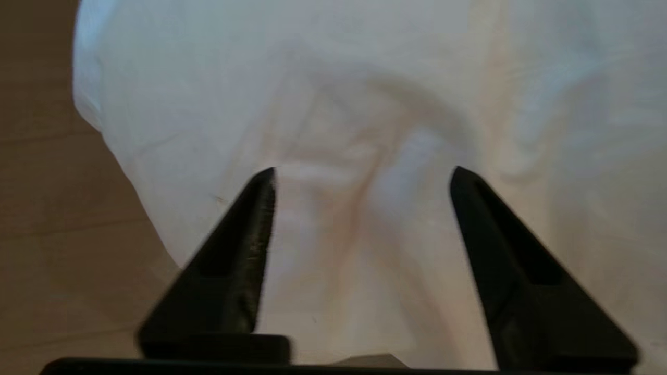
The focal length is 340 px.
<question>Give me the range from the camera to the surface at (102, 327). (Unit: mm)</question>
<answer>Looks like 625 millimeters.</answer>
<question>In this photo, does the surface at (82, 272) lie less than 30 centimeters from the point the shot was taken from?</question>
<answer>No</answer>
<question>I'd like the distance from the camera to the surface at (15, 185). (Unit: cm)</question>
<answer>I'd estimate 63.1 centimeters.</answer>
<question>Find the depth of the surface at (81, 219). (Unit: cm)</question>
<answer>Approximately 63.9 centimeters.</answer>
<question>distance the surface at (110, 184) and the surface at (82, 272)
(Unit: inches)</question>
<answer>That's roughly 6.7 inches.</answer>
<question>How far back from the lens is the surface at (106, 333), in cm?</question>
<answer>I'd estimate 62.5 centimeters.</answer>
